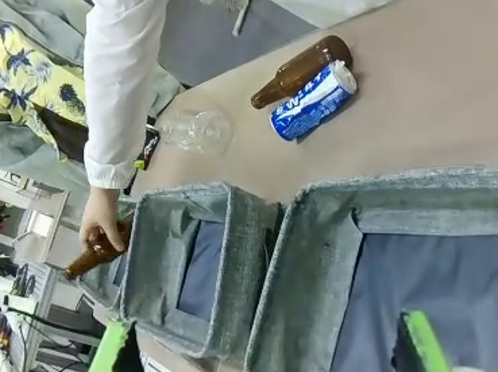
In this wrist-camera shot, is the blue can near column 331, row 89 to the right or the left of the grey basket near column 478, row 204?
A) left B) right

A

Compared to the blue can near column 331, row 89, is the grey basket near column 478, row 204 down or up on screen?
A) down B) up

A

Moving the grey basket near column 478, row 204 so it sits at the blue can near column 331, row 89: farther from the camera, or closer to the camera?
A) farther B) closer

A

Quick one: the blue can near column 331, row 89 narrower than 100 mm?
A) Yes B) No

A

